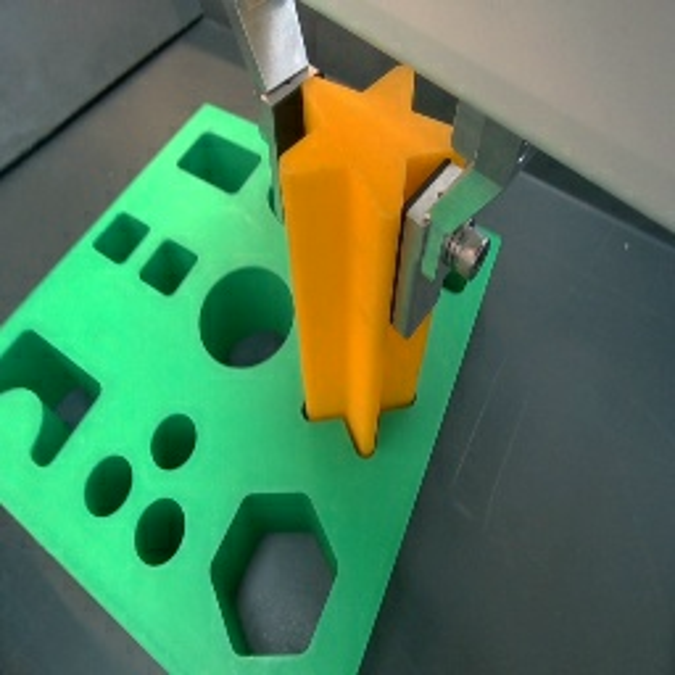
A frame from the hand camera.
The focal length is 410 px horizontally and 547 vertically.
**Need to know the nearer one: the spot at pixel (259,177) or the spot at pixel (130,98).
a. the spot at pixel (130,98) b. the spot at pixel (259,177)**
b. the spot at pixel (259,177)

**Need to know the nearer one: the spot at pixel (25,130) or the spot at pixel (602,547).
a. the spot at pixel (602,547) b. the spot at pixel (25,130)**
a. the spot at pixel (602,547)

**Need to know the nearer one: the spot at pixel (336,602) or the spot at pixel (312,183).
a. the spot at pixel (336,602) b. the spot at pixel (312,183)**
b. the spot at pixel (312,183)

**Looking at this photo, what's the depth of the spot at pixel (288,344)?
a. 10.6 cm b. 21.8 cm**
b. 21.8 cm

**need distance the spot at pixel (288,344) to the spot at pixel (336,602)
a. 4.4 cm b. 9.7 cm**
b. 9.7 cm

**Next, the distance between the spot at pixel (312,183) and the spot at pixel (259,177).
a. 4.2 cm b. 17.2 cm c. 6.8 cm d. 10.8 cm**
b. 17.2 cm

